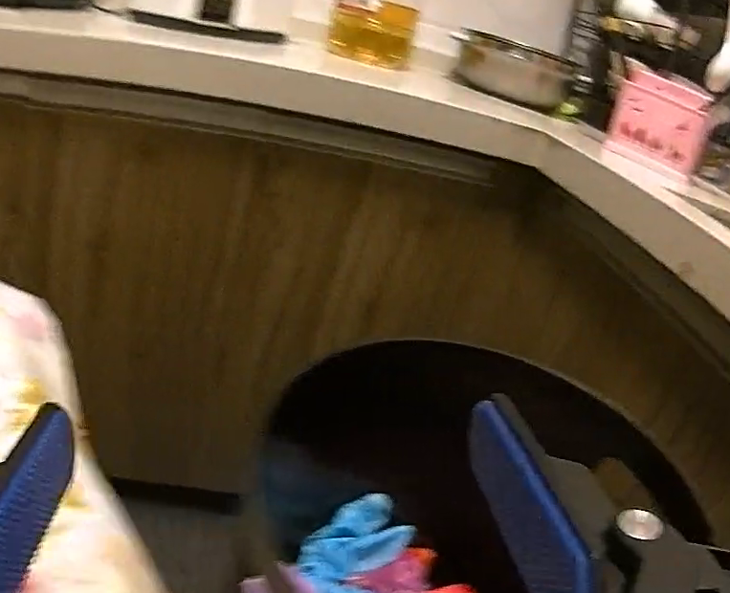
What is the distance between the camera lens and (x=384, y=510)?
0.363 m

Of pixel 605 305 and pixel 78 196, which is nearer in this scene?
pixel 605 305

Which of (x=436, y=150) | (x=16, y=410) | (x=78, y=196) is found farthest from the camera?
(x=436, y=150)

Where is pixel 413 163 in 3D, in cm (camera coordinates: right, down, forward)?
(6.3, -16.4, 71.2)

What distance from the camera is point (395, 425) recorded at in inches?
13.19

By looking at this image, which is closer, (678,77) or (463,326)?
(463,326)

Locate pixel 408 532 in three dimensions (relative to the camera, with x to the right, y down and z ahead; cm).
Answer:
(3.3, 16.0, 37.6)

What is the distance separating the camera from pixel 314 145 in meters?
0.676

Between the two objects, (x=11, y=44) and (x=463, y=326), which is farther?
(x=463, y=326)

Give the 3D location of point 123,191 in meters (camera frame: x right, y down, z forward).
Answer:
(-0.288, -0.125, 0.650)

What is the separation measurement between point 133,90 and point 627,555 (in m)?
0.661

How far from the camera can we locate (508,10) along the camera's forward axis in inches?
46.31

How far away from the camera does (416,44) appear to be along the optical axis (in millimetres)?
1173

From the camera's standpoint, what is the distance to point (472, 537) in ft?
1.219

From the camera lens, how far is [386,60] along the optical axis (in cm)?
95.5

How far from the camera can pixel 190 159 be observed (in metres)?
0.650

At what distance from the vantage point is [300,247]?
2.414 feet

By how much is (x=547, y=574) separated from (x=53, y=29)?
694 millimetres

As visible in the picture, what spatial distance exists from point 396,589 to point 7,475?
0.305m

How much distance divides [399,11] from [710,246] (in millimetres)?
706

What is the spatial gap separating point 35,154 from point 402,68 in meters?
0.643

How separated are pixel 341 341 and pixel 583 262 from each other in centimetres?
35.3

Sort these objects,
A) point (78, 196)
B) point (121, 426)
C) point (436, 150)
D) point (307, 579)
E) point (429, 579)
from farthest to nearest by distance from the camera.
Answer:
point (121, 426) > point (436, 150) > point (78, 196) > point (429, 579) > point (307, 579)
